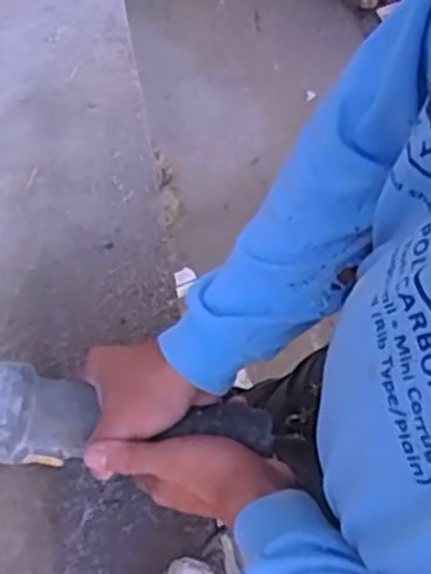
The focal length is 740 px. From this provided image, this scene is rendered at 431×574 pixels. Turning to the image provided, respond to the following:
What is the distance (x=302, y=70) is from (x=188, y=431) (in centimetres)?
135.5

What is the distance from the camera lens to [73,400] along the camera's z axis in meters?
0.542

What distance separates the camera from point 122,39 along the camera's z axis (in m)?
0.826

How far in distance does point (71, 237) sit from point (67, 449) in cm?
23.1

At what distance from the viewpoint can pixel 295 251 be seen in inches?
18.46

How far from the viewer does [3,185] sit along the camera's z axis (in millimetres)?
723

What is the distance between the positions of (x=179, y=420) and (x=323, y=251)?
0.528 ft

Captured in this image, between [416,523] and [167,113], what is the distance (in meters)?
1.436

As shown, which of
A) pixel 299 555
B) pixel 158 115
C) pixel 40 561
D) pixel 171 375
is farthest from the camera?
pixel 158 115

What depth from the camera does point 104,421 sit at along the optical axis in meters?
0.517

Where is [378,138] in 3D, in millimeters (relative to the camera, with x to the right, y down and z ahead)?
(92, -85, 422)

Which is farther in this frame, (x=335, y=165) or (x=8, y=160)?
(x=8, y=160)

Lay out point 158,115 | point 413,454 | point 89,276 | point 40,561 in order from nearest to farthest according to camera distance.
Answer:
point 413,454 < point 40,561 < point 89,276 < point 158,115

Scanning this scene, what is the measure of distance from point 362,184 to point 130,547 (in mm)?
340

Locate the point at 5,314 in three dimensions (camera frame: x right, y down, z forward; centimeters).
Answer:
(-19.2, 2.5, 66.2)

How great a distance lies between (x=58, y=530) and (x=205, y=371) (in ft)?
0.627

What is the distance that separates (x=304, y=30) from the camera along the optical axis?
1778 mm

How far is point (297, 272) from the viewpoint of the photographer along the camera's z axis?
1.552 ft

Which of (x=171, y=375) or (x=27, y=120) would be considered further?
(x=27, y=120)

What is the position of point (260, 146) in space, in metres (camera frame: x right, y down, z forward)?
(0.100, -0.317, 1.648)

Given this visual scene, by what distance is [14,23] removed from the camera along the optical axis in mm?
812

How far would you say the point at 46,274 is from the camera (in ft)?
2.238

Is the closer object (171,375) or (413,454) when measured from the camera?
(413,454)
